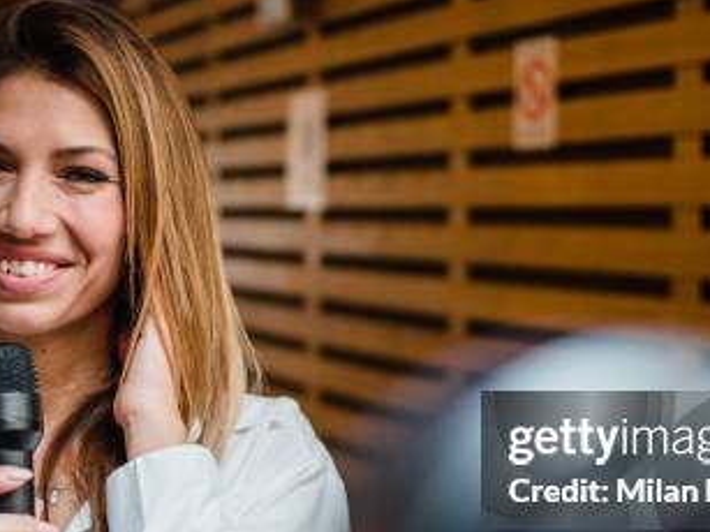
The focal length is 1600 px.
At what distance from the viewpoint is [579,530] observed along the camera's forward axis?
4.27ft

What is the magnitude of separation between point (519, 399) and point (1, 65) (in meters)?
0.52

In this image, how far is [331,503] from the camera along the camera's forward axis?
4.38ft

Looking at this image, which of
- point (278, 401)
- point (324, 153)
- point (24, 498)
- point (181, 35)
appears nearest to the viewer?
point (24, 498)

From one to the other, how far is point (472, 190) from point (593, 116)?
20.2 inches

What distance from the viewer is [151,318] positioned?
121 cm

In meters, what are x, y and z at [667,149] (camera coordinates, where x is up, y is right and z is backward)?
(0.19, 0.52, -2.65)

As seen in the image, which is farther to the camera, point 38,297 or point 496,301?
point 496,301

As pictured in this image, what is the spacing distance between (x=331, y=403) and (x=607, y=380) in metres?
1.36

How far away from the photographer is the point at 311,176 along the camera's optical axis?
4.19 metres

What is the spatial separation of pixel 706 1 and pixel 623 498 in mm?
1354

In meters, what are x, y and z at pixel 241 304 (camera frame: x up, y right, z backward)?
(-0.12, -0.35, -4.87)

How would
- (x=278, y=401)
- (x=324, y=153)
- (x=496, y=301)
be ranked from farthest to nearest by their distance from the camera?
(x=324, y=153) → (x=496, y=301) → (x=278, y=401)

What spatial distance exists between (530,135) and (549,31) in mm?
198

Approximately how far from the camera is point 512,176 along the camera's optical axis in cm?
312

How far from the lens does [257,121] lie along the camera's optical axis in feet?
15.3

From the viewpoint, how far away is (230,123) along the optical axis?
4898 mm

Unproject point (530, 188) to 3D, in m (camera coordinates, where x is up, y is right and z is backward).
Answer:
(0.15, 0.33, -3.04)

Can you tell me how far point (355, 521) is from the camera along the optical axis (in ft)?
4.60

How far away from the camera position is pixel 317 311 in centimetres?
422

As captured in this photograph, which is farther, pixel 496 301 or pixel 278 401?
pixel 496 301

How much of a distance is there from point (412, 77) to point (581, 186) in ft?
2.70

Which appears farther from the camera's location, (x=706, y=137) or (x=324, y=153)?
(x=324, y=153)
